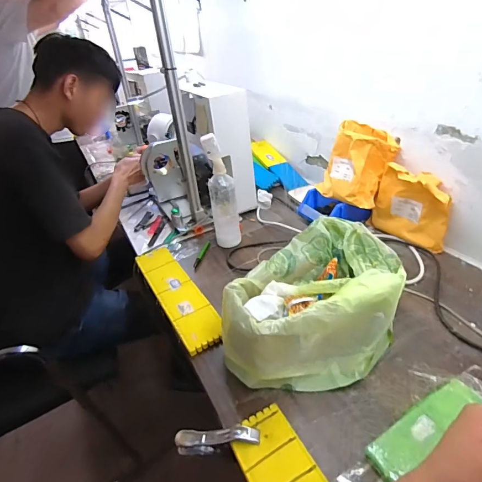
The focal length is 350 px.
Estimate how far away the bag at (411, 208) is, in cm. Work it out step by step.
Edges: (375, 197), (449, 221)
True span ≈ 17.7 cm
Span in pixels = sqrt((449 - 375)^2 + (221 - 197)^2) = 78 px
Depth = focal length * true span / span in pixels = 350 * 17.7 / 78 = 79.4 cm
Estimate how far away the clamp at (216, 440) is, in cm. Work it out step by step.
Edges: (174, 444), (260, 437)
True span ≈ 11.8 cm
Span in pixels = sqrt((260 - 174)^2 + (444 - 437)^2) = 86 px
Depth = focal length * true span / span in pixels = 350 * 11.8 / 86 = 48.0 cm
